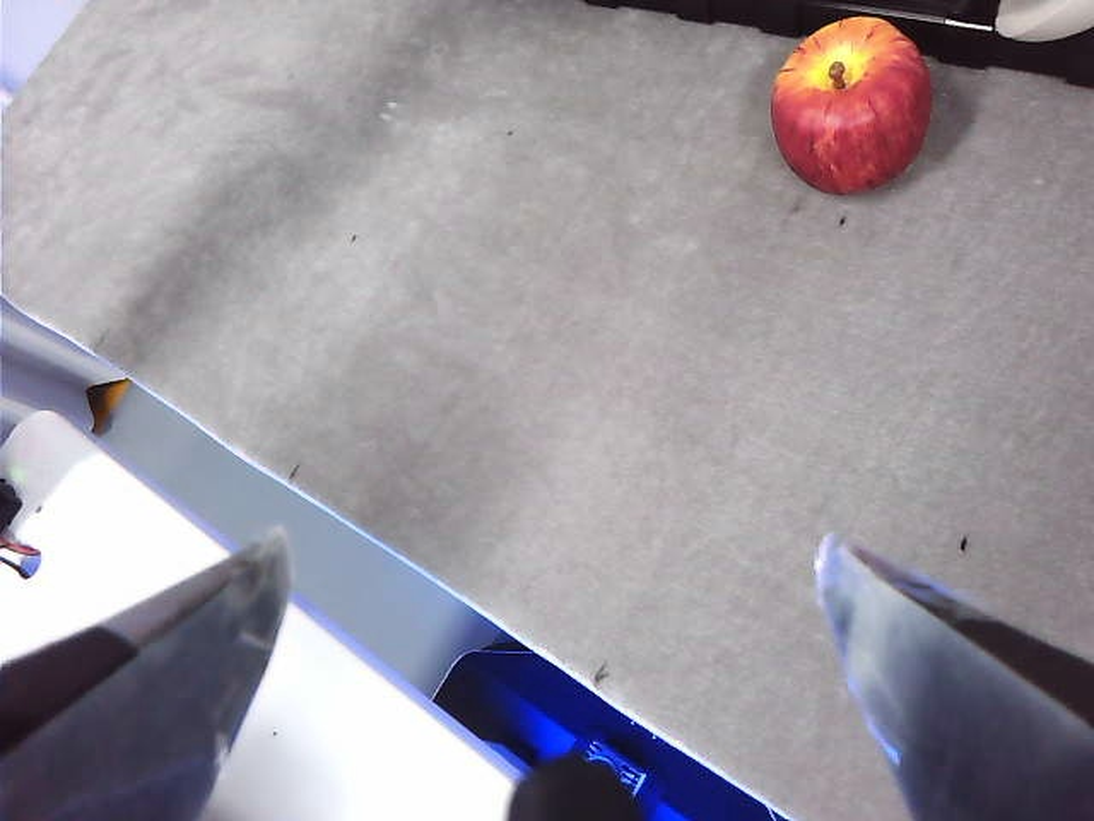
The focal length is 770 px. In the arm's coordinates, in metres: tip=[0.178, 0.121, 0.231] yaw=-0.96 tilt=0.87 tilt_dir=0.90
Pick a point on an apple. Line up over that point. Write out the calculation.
Apple: at (852, 86)
Going straight down, the gripper lands at: (725, 695)
Error right in the image ≈ 0.085 m
Error up in the image ≈ 0.241 m
Image right, in the arm's axes = (cos(yaw), sin(yaw)) = (cos(-0.96), sin(-0.96)) = (0.574, -0.819)
Image up, in the arm's axes = (-sin(yaw), cos(yaw)) = (0.819, 0.574)
Move = error right × image right + error up × image up = 0.085 × (0.574, -0.819) + 0.241 × (0.819, 0.574) = (0.246, 0.069) m
Goal = tip + move = (0.178, 0.121) + (0.246, 0.069) = (0.424, 0.190) m
Distance to move = √(0.246² + 0.069²) = 0.255 m
Lined up already (within 0.02 m)? 0.255 ≥ 0.02, so no
